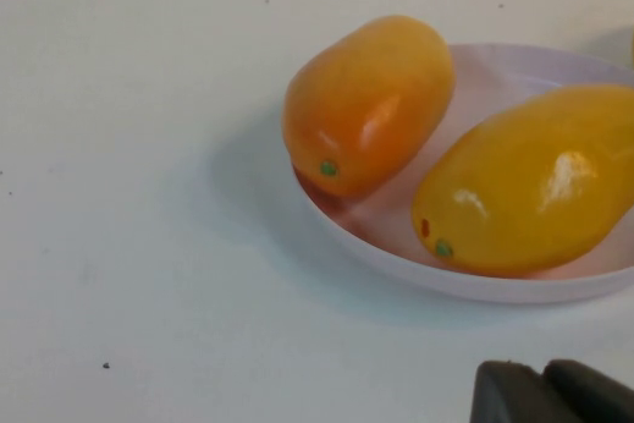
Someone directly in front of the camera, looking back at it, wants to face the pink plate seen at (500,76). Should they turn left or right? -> left
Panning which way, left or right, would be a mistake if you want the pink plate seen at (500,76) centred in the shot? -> left
